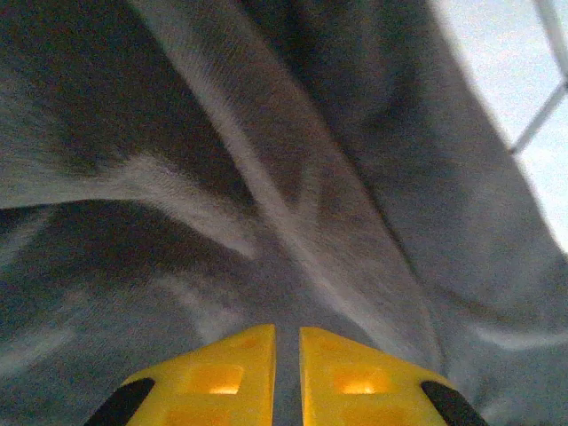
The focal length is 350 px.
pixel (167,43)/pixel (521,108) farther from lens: Pixel (521,108).
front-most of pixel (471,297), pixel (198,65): Pixel (198,65).
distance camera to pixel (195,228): 11.4 cm.
